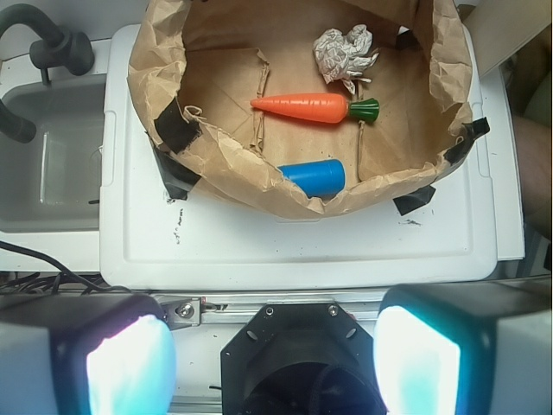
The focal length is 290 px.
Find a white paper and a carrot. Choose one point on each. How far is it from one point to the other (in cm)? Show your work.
White paper: pixel (342, 52), depth ≈ 25.7 cm
Carrot: pixel (312, 105), depth ≈ 28.1 cm
Difference across the image ≈ 4.9 cm
Depth difference = 28.1 - 25.7 = 2.4 cm
Distance = √(difference across the image² + depth difference²) = √(4.9² + 2.4²) = 5.5 cm
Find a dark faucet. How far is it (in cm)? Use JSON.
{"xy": [52, 47], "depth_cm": 30.3}
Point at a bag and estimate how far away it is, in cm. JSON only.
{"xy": [217, 160], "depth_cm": 17.7}
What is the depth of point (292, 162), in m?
0.297
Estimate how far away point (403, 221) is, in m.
0.289
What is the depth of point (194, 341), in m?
0.289
